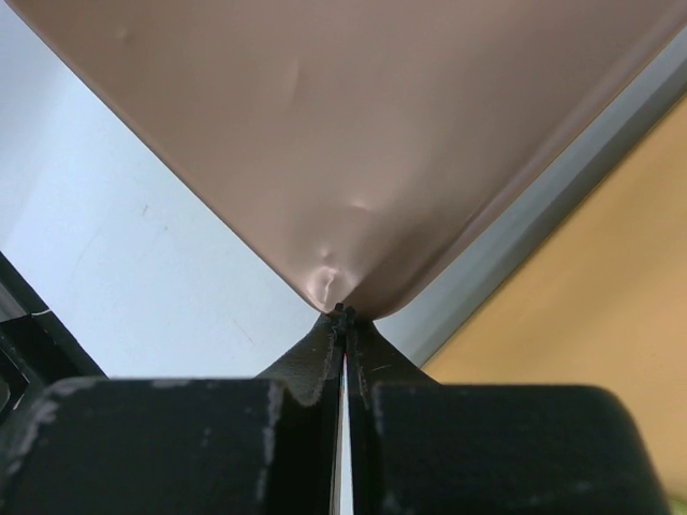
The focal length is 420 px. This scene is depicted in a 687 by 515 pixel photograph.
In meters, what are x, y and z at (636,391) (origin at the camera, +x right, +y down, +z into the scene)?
(0.107, 0.049, 0.155)

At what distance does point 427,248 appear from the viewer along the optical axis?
10.8 cm

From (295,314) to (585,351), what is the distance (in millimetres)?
121

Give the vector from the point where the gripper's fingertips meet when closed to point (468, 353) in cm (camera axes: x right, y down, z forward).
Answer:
(5.0, 2.1, 2.0)

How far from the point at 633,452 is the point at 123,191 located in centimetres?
23.7

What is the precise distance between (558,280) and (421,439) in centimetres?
14.5

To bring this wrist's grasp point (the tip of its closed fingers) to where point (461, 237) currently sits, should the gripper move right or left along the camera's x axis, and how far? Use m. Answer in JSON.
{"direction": "right", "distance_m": 0.030}

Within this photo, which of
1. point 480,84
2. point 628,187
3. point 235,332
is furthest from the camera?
point 235,332

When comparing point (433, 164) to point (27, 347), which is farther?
point (27, 347)

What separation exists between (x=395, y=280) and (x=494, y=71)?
56 mm

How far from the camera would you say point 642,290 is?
14.9 centimetres

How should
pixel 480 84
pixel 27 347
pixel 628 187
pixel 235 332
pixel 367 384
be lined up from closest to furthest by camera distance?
pixel 367 384, pixel 480 84, pixel 628 187, pixel 235 332, pixel 27 347

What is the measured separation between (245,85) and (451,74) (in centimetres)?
5.5

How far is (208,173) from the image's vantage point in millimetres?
121

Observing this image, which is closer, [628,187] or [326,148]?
[326,148]

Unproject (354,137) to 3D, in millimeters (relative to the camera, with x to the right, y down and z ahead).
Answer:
(2, -32, 109)

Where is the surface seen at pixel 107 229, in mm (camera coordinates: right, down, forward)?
(-129, -17, 224)

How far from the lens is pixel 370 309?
4.52 inches

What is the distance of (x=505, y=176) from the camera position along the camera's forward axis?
3.97 inches

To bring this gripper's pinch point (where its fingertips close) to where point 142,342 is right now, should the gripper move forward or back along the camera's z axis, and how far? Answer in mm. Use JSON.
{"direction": "forward", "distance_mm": 80}

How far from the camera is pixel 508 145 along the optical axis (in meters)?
0.100

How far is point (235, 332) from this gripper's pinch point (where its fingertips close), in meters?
0.083

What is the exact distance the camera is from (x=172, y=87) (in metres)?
0.121

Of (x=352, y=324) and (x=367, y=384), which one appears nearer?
(x=367, y=384)

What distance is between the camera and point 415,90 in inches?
4.07

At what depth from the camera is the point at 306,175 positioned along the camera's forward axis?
114 millimetres
